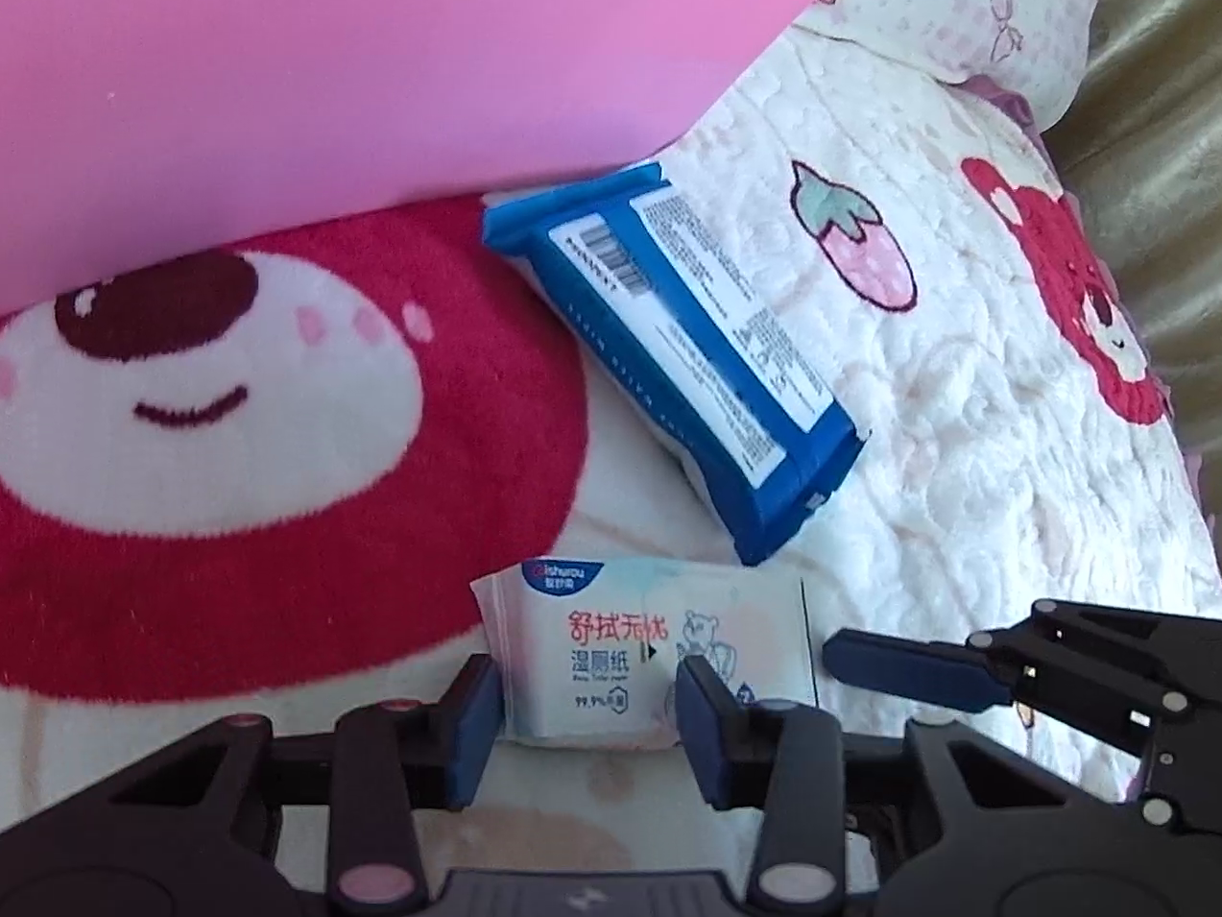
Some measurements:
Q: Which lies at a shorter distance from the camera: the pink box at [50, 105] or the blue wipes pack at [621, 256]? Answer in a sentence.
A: Of the pink box at [50, 105] and the blue wipes pack at [621, 256], nearest the camera position is the pink box.
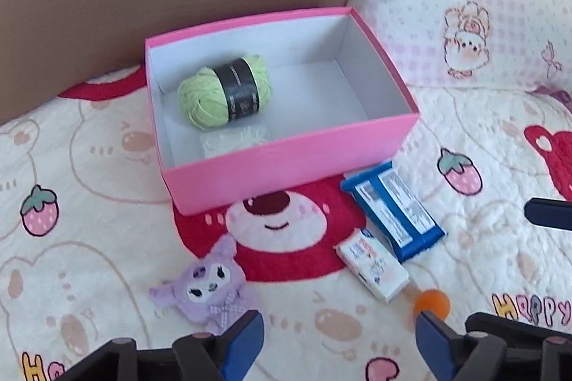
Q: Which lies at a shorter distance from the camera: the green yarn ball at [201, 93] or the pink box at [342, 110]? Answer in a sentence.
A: Of the green yarn ball at [201, 93] and the pink box at [342, 110], nearest the camera position is the green yarn ball.
